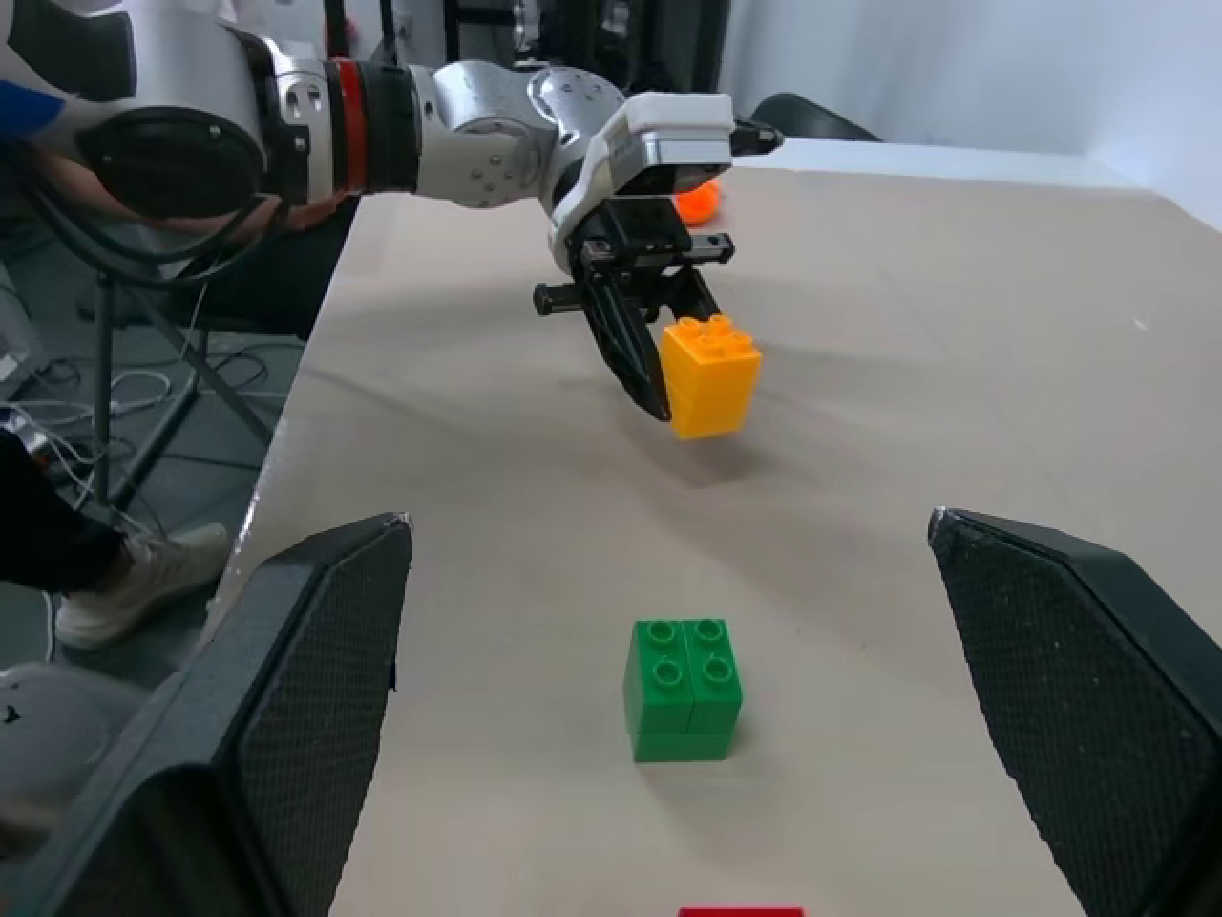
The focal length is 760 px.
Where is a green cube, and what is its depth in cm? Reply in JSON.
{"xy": [655, 679], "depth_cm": 22.6}
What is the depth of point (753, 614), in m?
0.296
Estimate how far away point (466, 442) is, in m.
0.365
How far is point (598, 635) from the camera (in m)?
0.283
